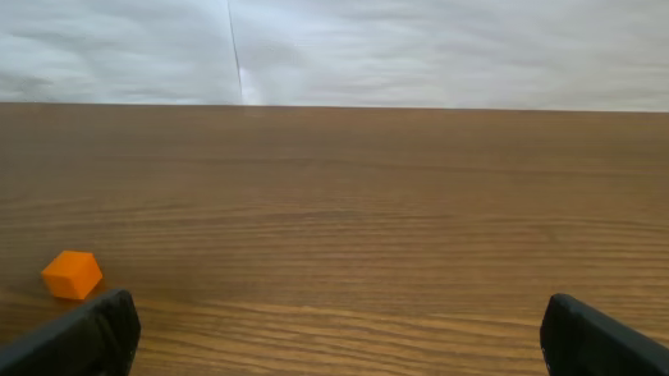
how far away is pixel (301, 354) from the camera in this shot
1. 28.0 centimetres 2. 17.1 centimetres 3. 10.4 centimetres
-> 1. 28.0 centimetres
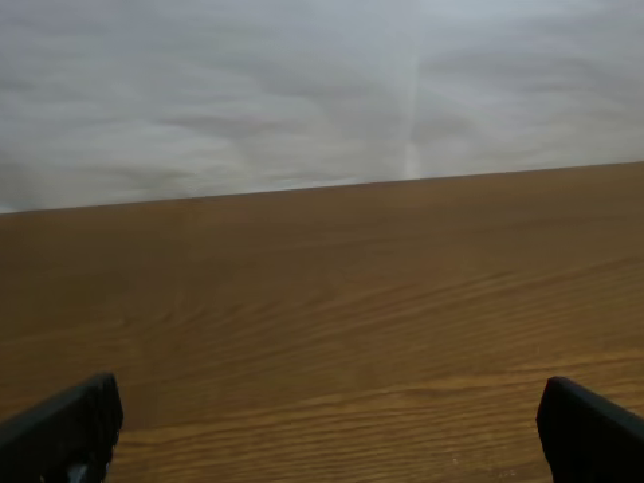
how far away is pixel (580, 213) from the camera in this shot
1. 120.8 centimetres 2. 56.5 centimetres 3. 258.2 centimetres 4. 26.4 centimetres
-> 2. 56.5 centimetres
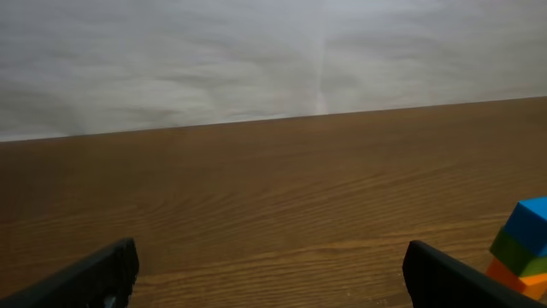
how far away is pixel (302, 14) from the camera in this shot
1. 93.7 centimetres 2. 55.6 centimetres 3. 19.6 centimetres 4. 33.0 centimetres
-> 2. 55.6 centimetres
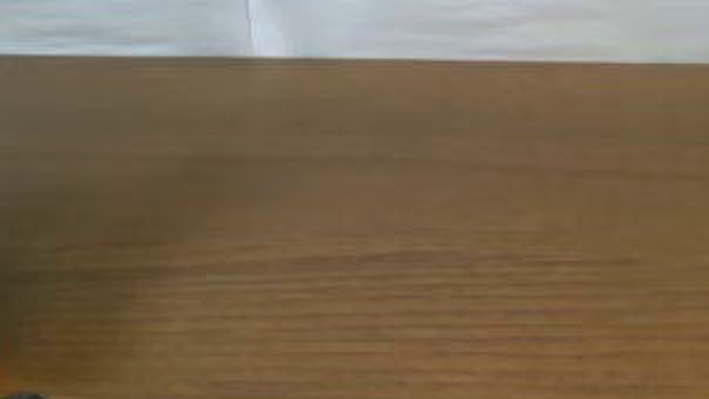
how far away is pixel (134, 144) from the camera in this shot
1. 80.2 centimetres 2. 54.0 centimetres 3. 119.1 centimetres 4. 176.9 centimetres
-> 2. 54.0 centimetres
